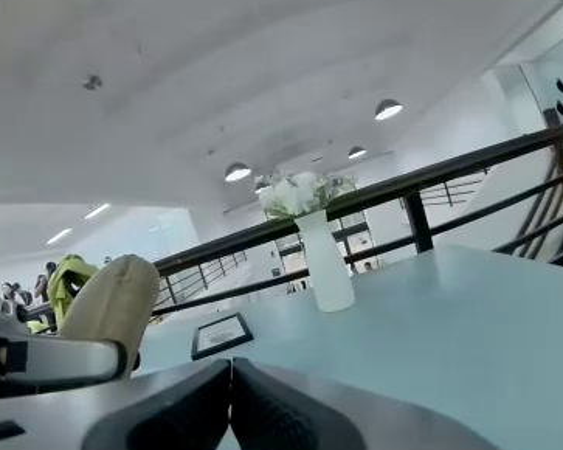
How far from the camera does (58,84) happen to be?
67.72 inches

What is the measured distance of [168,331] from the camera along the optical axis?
699 mm

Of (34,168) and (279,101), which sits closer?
(34,168)

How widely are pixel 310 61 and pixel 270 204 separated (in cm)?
405.5

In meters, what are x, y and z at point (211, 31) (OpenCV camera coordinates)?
(-0.769, -2.478, 2.451)

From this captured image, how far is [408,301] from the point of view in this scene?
472 mm

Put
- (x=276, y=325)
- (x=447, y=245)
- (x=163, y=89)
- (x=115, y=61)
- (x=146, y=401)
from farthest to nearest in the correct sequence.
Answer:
1. (x=163, y=89)
2. (x=115, y=61)
3. (x=447, y=245)
4. (x=276, y=325)
5. (x=146, y=401)

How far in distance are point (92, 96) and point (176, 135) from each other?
1.739m

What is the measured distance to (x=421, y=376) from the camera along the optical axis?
0.258 m

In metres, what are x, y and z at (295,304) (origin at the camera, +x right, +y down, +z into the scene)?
(0.045, 0.230, 0.662)

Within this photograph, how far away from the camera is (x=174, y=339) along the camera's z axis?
2.036 ft

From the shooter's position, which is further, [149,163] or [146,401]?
[149,163]

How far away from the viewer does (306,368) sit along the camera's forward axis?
0.352m

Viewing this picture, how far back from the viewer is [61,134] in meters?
2.057

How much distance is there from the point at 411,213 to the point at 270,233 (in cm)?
54.4

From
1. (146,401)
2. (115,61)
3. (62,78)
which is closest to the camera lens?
(146,401)

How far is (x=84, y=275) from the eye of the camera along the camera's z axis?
32.86 inches

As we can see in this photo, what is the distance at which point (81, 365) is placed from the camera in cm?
9.5

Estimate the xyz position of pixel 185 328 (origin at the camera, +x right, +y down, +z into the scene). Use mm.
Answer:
(-318, 351, 701)

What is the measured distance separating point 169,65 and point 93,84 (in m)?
1.291

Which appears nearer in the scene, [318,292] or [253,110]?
[318,292]

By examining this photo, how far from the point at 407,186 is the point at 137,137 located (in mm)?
4131

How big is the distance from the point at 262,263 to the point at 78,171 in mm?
5032
